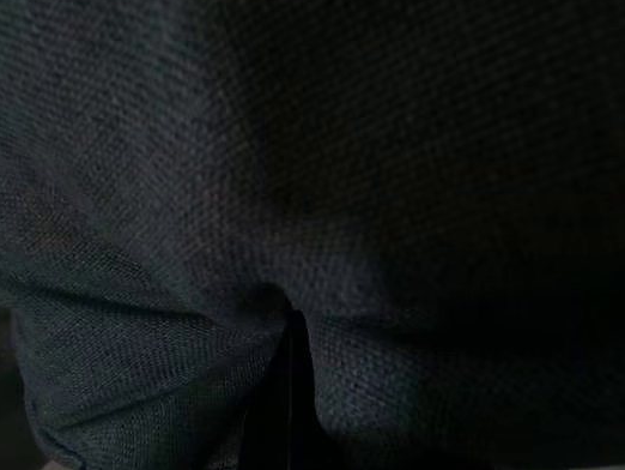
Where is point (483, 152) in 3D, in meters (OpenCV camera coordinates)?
(0.020, -0.009, 0.056)

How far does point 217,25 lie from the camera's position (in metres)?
0.05

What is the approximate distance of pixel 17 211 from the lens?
0.242 feet

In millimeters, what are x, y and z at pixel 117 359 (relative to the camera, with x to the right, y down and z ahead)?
(-35, 22, 86)

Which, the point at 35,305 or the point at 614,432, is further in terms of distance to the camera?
the point at 35,305

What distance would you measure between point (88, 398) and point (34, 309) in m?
0.02

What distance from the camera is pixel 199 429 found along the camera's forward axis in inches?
3.67

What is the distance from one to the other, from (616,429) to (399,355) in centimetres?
2.8

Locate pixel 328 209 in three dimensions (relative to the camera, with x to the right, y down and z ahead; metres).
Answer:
(0.002, -0.003, 0.054)

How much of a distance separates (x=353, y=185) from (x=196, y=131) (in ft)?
0.06

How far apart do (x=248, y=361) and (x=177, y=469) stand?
0.03 meters

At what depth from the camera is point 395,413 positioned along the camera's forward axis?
2.28 inches

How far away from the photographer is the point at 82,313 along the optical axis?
0.09 meters

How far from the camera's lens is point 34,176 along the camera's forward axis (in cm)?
6.8

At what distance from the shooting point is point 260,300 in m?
0.07

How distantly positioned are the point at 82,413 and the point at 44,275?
1.16 inches

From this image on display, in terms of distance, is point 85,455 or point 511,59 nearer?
point 511,59

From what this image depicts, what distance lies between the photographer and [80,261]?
7.6 centimetres

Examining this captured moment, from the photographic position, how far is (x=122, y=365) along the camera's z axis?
0.09 metres

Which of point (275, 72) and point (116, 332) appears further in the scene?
point (116, 332)
